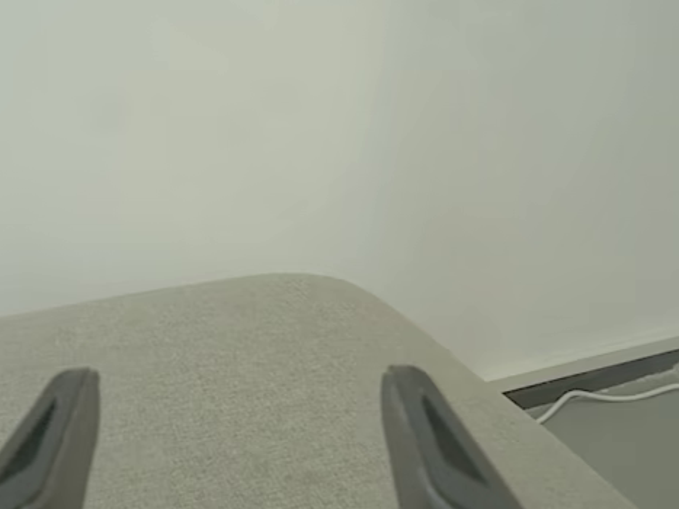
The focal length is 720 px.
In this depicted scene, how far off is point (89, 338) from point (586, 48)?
0.603 meters

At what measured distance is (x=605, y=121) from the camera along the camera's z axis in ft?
2.715

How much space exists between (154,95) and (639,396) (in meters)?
0.778

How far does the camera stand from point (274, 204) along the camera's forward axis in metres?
0.675

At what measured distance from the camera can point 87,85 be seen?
1.848ft

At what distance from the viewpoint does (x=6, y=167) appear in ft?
1.817

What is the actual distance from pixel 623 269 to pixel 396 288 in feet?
1.084

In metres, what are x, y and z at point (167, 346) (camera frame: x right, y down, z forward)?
(-0.099, 0.053, 0.401)

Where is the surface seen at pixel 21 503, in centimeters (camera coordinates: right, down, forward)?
(-3.7, 2.9, 7.7)

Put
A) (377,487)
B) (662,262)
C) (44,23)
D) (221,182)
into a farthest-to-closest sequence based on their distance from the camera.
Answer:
(662,262) > (221,182) > (44,23) > (377,487)

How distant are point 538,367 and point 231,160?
506mm

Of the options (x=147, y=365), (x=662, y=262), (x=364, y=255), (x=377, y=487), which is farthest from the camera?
(x=662, y=262)

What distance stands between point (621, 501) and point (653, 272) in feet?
2.258

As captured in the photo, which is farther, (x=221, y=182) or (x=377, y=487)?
(x=221, y=182)

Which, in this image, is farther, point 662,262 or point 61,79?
point 662,262

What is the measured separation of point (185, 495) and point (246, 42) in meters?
0.429

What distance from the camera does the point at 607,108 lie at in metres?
0.821

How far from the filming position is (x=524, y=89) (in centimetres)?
76.1

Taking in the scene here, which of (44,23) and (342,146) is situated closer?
(44,23)

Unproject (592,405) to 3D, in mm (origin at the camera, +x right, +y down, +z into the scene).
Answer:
(338, 205, 989)

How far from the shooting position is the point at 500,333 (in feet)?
2.873

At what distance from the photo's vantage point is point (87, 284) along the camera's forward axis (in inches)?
24.31

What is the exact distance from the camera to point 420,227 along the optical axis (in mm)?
765
